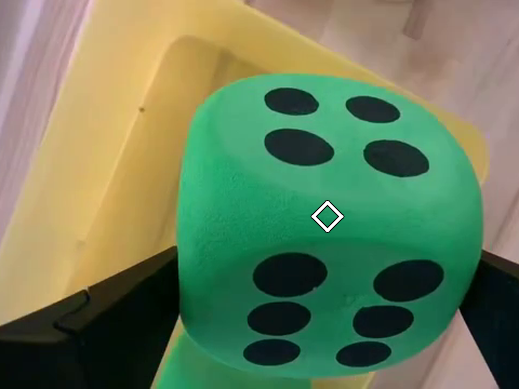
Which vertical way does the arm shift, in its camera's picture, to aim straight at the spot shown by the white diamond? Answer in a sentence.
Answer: For the fingers to point right at the spot shown by the white diamond, the wrist-cam view says move up.
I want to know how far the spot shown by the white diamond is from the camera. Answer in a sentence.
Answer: The camera is separated from the spot shown by the white diamond by 7.5 cm.
